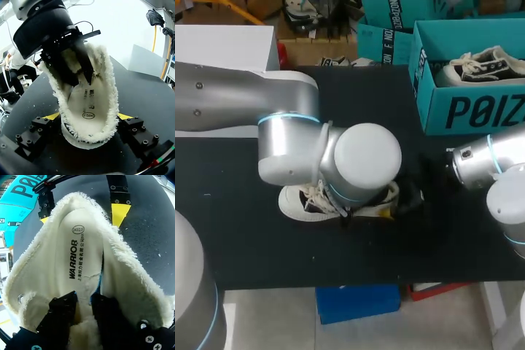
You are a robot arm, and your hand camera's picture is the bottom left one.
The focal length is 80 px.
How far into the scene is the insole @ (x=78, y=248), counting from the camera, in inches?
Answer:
The camera is 3.7 in from the insole @ (x=78, y=248).
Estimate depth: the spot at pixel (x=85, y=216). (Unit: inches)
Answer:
3.3 in, roughly.
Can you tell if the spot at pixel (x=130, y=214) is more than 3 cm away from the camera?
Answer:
yes
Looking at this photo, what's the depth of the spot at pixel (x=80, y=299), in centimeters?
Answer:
The camera is 10.0 cm from the spot at pixel (x=80, y=299).
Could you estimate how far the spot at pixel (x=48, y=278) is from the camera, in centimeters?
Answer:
Around 9.4 cm.
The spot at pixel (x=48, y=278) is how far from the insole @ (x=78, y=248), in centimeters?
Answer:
They're about 5.7 cm apart.
